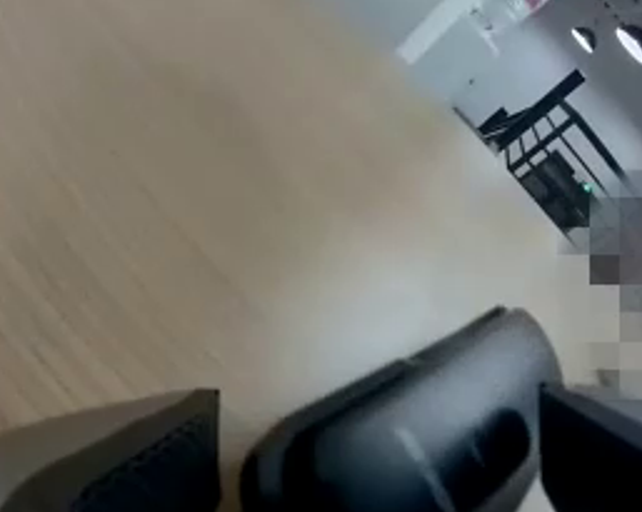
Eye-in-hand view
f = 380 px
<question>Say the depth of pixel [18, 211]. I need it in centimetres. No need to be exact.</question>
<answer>Somewhere near 10 centimetres.</answer>
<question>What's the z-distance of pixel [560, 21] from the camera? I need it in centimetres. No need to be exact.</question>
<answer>About 261 centimetres from the camera.</answer>
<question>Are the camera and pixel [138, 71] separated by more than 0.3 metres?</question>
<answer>nope</answer>
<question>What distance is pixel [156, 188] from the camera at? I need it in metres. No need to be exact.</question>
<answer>Around 0.13 metres.</answer>
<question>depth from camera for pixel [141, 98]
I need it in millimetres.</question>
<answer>It's 148 millimetres away.</answer>
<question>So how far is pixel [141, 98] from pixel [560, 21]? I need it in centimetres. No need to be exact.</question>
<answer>391 centimetres or so.</answer>
